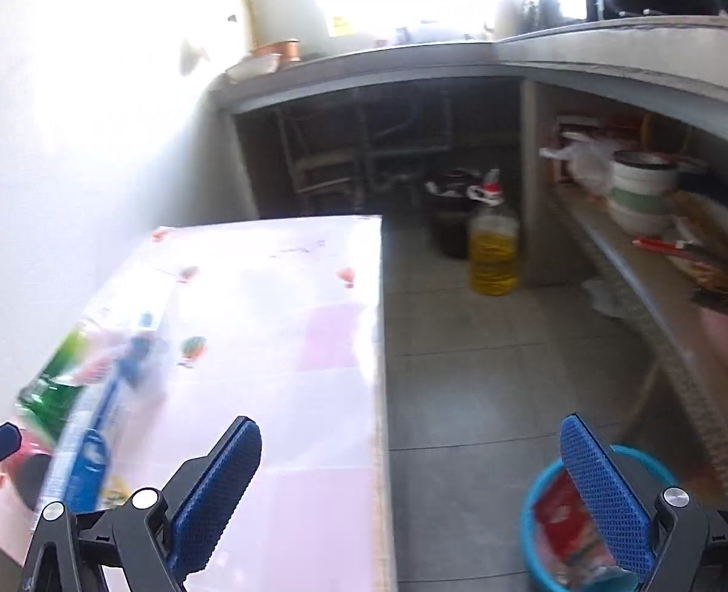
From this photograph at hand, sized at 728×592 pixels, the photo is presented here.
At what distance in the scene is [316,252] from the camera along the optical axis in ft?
1.709

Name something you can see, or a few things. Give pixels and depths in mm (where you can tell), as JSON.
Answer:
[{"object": "blurred blue-and-white label", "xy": [100, 422], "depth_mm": 272}, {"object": "red wrapper", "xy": [568, 525], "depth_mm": 421}, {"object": "blue basket", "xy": [529, 531], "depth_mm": 367}, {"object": "yellow oil jug", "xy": [492, 249], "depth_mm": 1060}, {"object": "green bottle", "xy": [54, 387]}]

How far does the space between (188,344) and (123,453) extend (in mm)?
154

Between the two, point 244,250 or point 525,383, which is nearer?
point 244,250

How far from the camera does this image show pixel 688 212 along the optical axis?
1.218ft

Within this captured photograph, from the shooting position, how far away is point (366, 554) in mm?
183

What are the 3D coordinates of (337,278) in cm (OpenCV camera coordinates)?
(-3.2, -2.1, 45.0)

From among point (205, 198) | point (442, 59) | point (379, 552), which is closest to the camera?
point (379, 552)

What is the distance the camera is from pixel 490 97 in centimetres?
121.6

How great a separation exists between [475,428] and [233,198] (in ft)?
3.548

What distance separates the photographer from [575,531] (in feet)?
1.387

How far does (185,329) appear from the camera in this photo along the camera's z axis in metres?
0.428

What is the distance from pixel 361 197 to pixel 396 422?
43.20 inches

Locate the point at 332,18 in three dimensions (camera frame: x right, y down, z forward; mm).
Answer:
(-186, -1246, 1336)

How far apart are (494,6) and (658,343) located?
4.703ft

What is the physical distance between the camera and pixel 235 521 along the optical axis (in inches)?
8.40

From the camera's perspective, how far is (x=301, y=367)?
33.4cm

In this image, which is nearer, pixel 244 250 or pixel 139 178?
pixel 244 250
